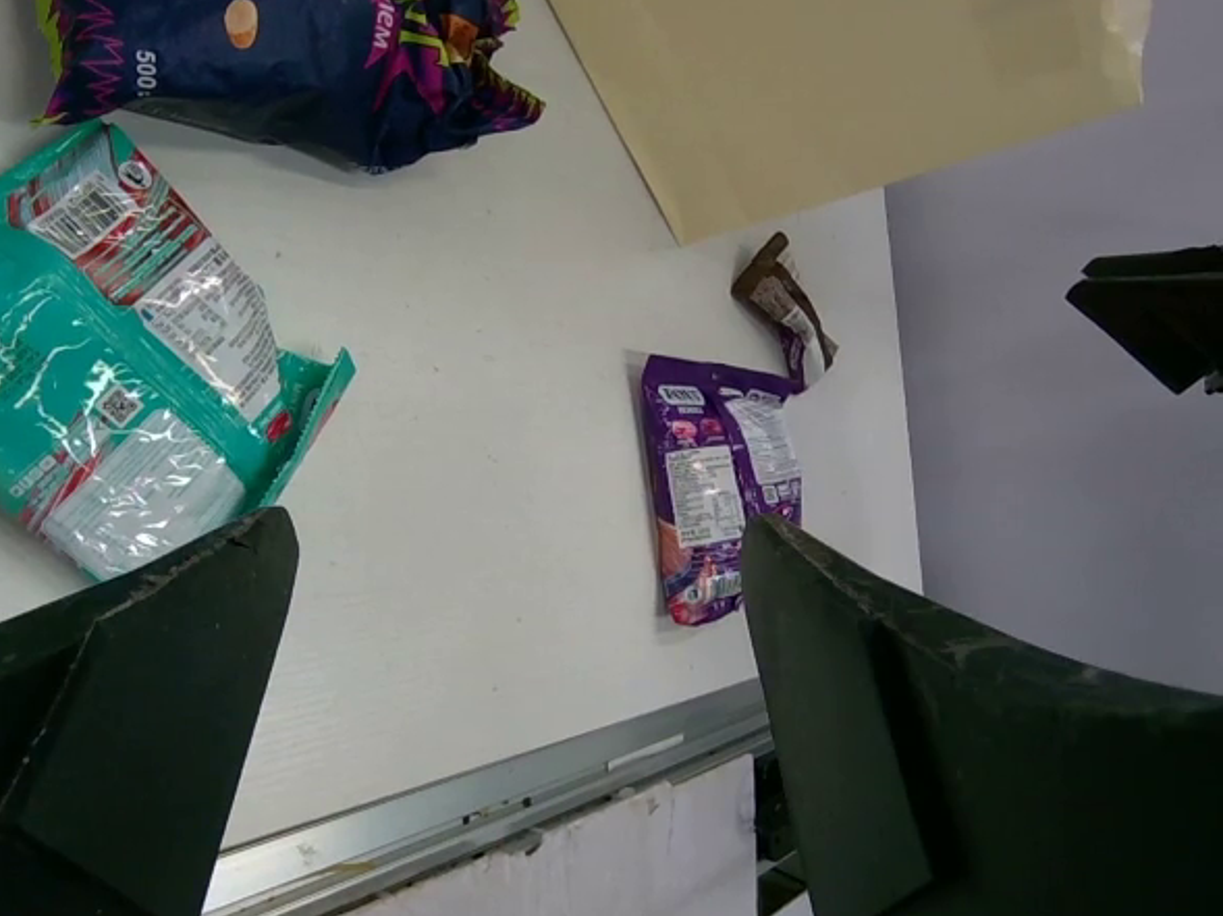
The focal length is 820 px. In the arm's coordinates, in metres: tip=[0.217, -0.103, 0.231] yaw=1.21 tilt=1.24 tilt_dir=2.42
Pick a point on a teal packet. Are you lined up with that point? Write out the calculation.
Teal packet: pixel (90, 362)
Spot straight below the gripper: (114, 564)
Offset right in the image ≈ -0.023 m
Offset up in the image ≈ 0.067 m
Image right, in the arm's axes = (cos(yaw), sin(yaw)) = (cos(1.21), sin(1.21)) = (0.353, 0.936)
Image up, in the arm's axes = (-sin(yaw), cos(yaw)) = (-0.936, 0.353)
Move = offset right * image right + offset up * image up = -0.023 * (0.353, 0.936) + 0.067 * (-0.936, 0.353) = (-0.071, 0.002) m
Goal = tip + move = (0.217, -0.103) + (-0.071, 0.002) = (0.146, -0.101) m
Distance to move = sqrt((-0.071)^2 + 0.002^2) = 0.071 m
Lined up (within 0.02 m)? 0.071 >= 0.02, so no
